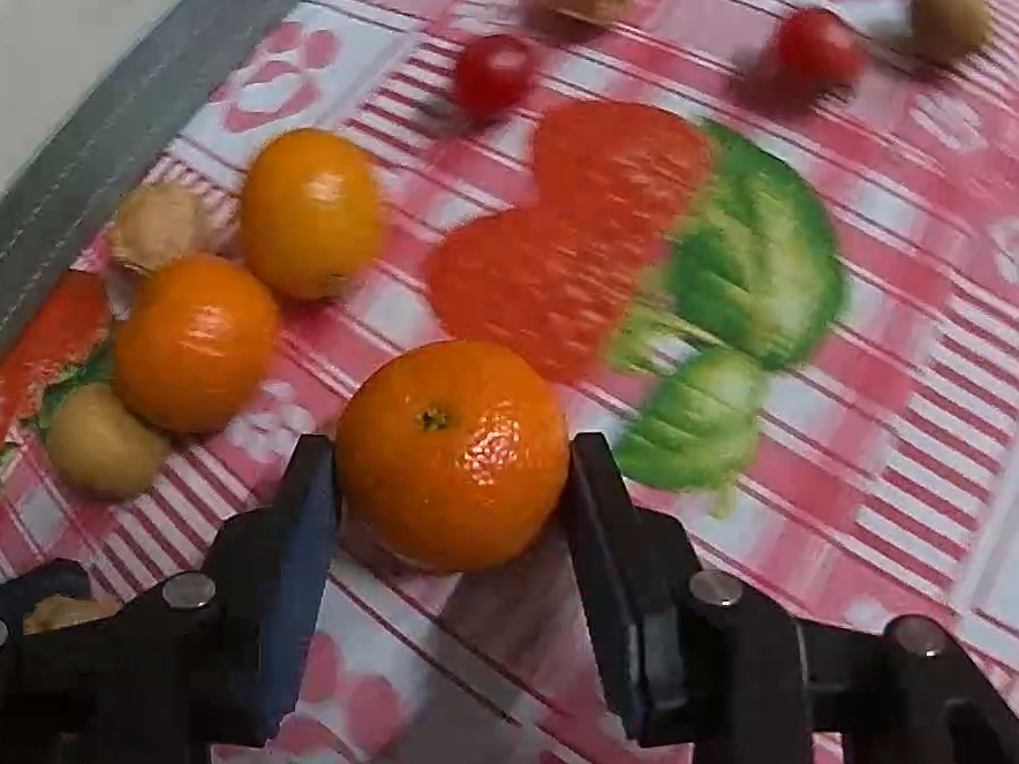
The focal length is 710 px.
The width across the tangerine works out to 3.7 centimeters.
